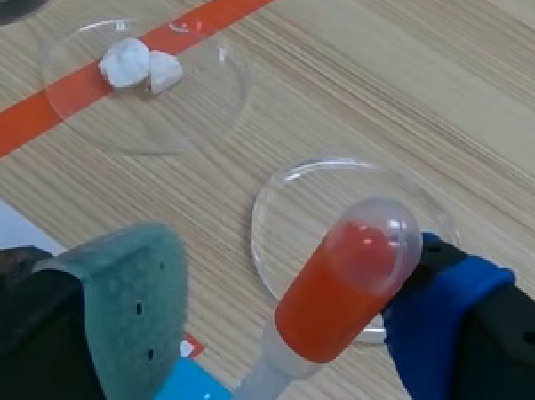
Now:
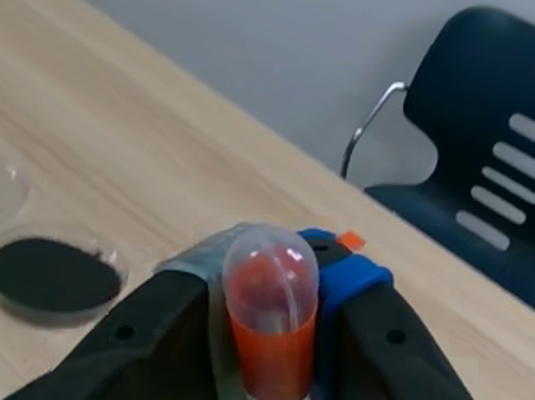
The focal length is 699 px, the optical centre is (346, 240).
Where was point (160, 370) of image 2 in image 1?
on the gripper
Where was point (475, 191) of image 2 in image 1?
out of view
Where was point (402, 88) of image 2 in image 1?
out of view
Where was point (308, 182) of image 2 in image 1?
out of view
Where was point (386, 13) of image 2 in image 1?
out of view
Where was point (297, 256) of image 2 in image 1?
moved
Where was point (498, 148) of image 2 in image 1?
out of view
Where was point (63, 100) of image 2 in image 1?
out of view
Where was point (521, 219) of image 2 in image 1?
out of view
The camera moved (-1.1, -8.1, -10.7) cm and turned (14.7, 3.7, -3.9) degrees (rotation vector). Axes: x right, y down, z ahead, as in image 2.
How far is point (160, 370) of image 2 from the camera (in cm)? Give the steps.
Match in image 1: it moves with the camera, so can't triangulate
Depth: about 8.9 cm
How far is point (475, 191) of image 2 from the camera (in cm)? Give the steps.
Match in image 1: out of view, so can't triangulate
Depth: about 121.4 cm
